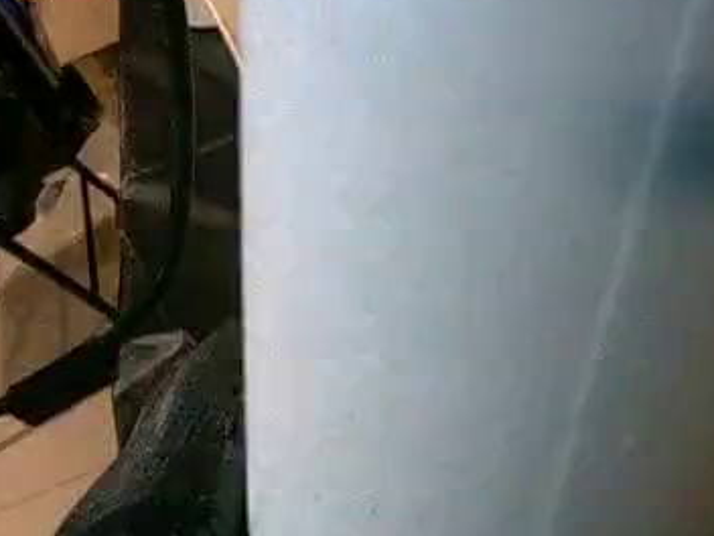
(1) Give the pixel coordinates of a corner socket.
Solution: The camera can't see the corner socket from here.
(2) Need depth of point (x=299, y=177) from the camera. Measure in inches. Answer in a sentence.
Solution: The camera is separated from point (x=299, y=177) by 2.1 in.
(3) Point to a leg.
Solution: (x=542, y=214)
(4) camera to point (x=508, y=118) distance pls
Measure in inches. Answer in a sentence.
Solution: The camera depth at point (x=508, y=118) is 1.7 in.
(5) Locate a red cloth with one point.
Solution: I can't answer that: there isn't a red cloth in the photo.
